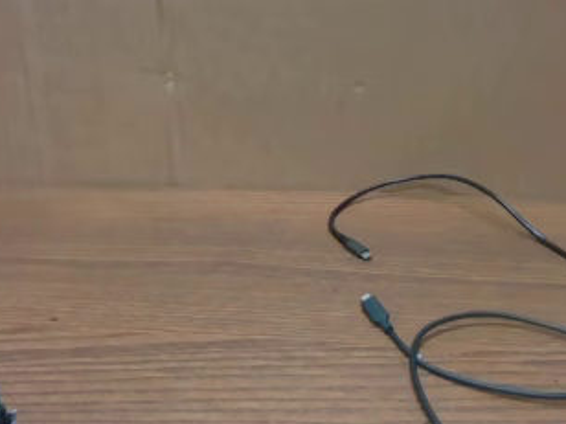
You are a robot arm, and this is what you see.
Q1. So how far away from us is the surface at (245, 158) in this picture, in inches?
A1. 25.0 in

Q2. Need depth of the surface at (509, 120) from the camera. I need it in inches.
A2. 23.2 in

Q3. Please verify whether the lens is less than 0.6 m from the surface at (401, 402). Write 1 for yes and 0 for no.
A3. 1

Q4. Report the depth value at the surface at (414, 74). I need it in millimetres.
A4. 581 mm

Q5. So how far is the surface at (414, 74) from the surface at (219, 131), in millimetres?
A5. 206 mm

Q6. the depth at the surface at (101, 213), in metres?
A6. 0.595 m

